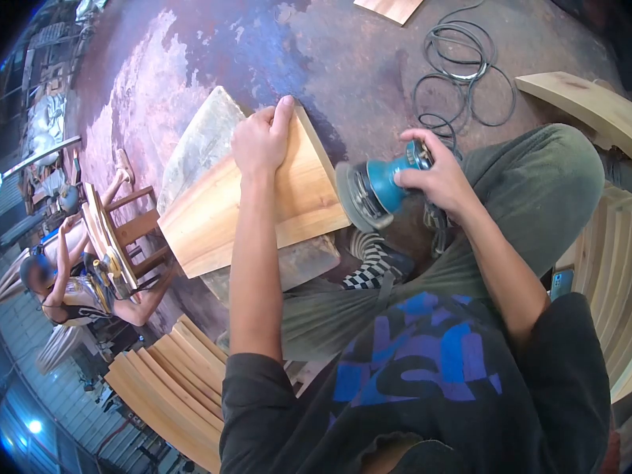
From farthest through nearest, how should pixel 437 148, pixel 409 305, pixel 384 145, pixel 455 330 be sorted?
pixel 384 145
pixel 409 305
pixel 437 148
pixel 455 330

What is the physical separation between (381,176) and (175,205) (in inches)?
18.97

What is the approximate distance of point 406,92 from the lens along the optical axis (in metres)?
0.55

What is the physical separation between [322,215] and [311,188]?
0.146ft

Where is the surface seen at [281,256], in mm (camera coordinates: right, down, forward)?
(-69, 39, 486)

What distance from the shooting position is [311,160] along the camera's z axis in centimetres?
33.3

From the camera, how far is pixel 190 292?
159.3cm

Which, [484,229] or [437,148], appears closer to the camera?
[484,229]

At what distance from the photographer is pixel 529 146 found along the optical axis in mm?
216

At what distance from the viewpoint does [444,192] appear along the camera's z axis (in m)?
0.26

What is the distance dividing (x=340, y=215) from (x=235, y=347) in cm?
23.6

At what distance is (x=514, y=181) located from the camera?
238 millimetres

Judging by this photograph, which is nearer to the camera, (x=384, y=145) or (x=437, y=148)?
(x=437, y=148)

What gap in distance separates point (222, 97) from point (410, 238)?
26.20 inches

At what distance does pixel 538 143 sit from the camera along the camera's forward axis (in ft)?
0.64

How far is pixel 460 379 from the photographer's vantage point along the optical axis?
0.587ft

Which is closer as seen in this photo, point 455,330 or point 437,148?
point 455,330

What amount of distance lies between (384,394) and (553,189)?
1.023 feet

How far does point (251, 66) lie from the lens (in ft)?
2.26

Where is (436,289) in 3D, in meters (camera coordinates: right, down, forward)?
(0.222, 0.096, 0.401)

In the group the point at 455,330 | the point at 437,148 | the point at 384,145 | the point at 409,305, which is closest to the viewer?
the point at 455,330

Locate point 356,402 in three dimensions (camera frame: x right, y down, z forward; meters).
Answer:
(0.039, 0.164, 0.199)

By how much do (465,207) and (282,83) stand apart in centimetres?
69.7
